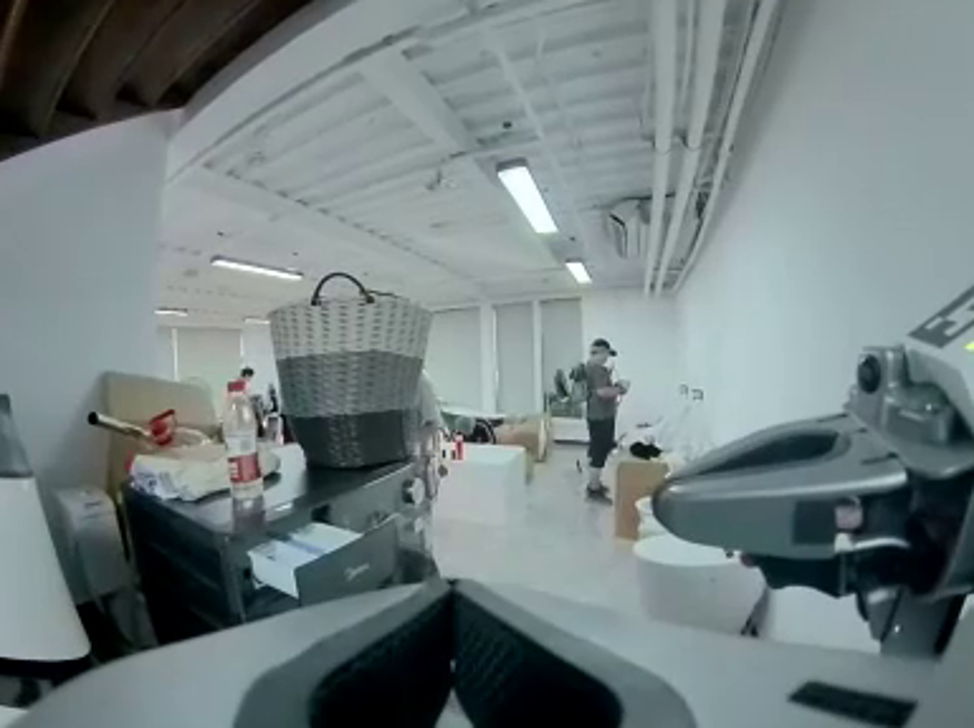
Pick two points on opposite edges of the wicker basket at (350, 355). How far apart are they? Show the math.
Actual size ≈ 35.4 cm
Opposite edges: (279, 370), (418, 370)
Size in pixels = 418 - 279 = 139 px
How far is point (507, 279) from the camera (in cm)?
480.5
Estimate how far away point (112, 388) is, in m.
1.404
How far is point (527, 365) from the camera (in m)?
4.902
